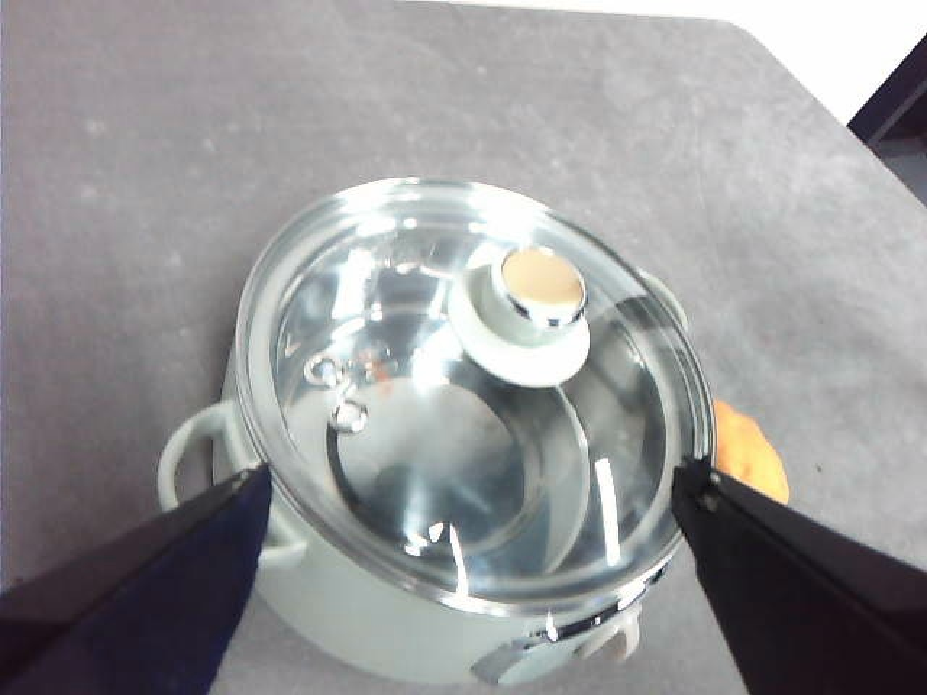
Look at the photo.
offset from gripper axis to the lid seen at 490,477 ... right 1.0 cm, down 13.9 cm
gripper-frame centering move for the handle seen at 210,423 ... left 11.1 cm, down 5.5 cm
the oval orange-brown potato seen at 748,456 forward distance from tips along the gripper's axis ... 27.5 cm
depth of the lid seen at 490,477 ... 39.5 cm
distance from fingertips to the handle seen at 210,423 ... 18.3 cm
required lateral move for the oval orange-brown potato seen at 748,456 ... right
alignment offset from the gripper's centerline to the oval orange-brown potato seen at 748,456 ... right 18.4 cm, down 15.2 cm
